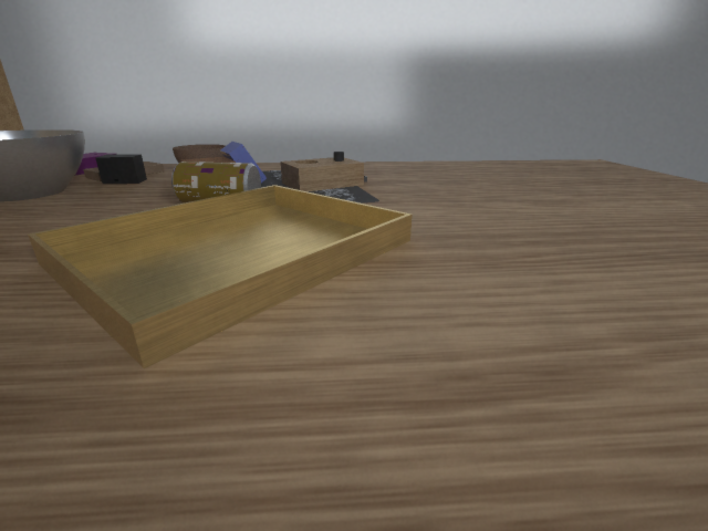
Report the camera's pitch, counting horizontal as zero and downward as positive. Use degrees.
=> 24
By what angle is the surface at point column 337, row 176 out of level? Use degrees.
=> 90
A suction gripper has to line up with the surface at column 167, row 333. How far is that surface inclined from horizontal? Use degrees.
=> 90
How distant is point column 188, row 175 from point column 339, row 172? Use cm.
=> 27
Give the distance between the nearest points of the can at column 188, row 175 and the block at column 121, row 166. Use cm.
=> 21
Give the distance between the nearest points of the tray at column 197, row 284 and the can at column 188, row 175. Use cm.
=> 1
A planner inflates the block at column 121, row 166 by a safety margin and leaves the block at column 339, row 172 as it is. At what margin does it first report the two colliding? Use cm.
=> 29
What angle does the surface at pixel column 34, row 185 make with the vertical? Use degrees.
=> 38
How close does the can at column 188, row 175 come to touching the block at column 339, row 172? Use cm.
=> 8
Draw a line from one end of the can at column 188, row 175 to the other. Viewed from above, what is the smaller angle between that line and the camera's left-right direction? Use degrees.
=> 7
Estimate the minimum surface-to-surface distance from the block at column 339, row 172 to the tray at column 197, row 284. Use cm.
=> 10
